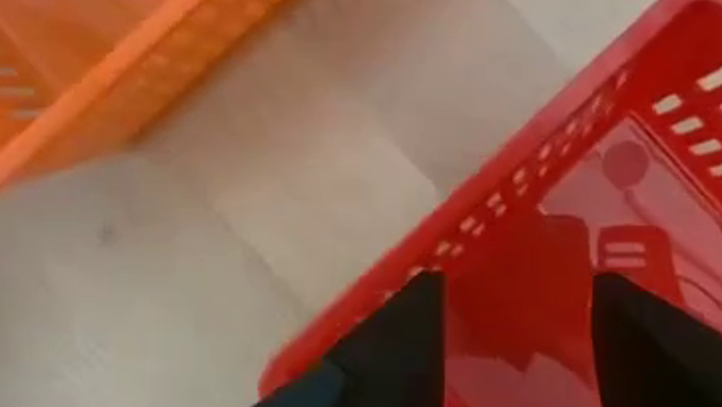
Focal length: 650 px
Less than 0.4 meters from the camera: is that where point x=8, y=74 is?
A: No
B: Yes
B: Yes
How far back from the lens is point x=58, y=338?
A: 0.190 meters
B: 0.293 meters
A: 0.190 meters
What's the camera's distance to point x=521, y=48?
A: 0.346 meters
B: 0.163 meters
B: 0.163 meters
Give the depth of point x=68, y=348 relative to the camera.
A: 0.039 meters
B: 0.112 meters
C: 0.066 meters
D: 0.189 meters
D: 0.189 meters
is point x=50, y=214 closer than 0.3 meters to the camera
A: Yes
B: No
A: Yes
